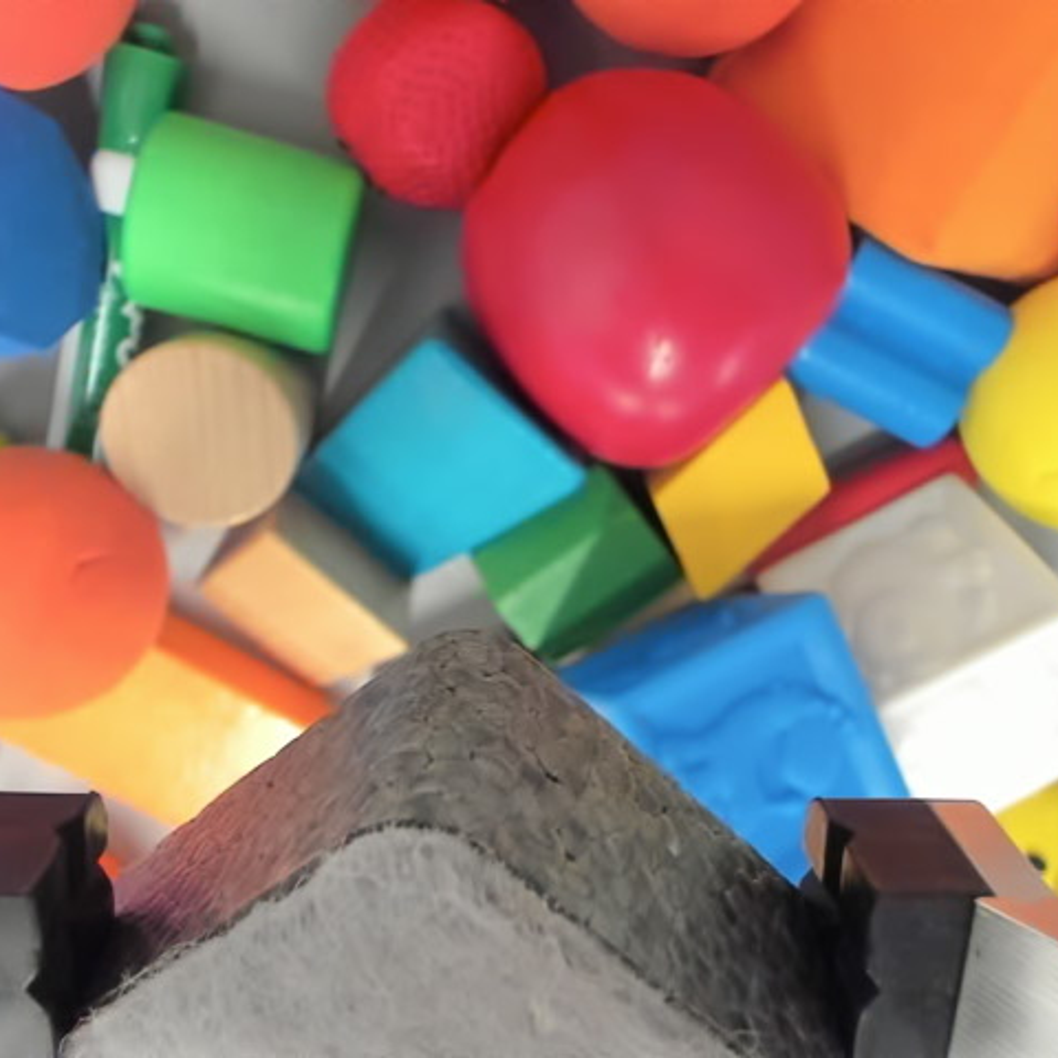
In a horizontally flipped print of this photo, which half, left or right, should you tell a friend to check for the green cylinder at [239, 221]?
right
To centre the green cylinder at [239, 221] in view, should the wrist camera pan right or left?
left
